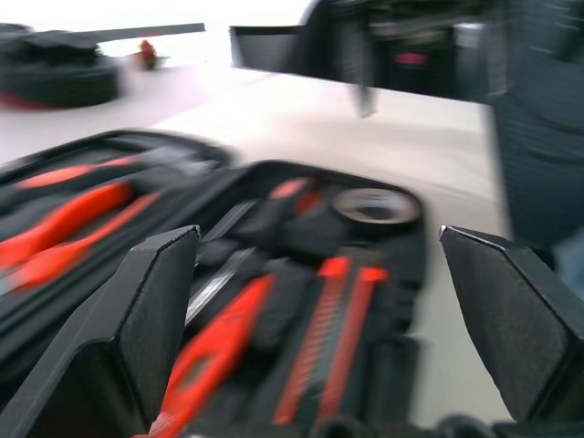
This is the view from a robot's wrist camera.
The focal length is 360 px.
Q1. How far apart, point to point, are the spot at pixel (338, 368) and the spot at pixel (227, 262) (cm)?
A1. Just about 8.3 cm.

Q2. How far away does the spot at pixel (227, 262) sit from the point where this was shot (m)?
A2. The camera is 0.199 m from the spot at pixel (227, 262).

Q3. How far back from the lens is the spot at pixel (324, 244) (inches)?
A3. 8.8 in, roughly.

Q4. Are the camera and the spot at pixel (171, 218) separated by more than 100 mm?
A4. yes

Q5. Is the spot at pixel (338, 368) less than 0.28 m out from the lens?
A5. yes

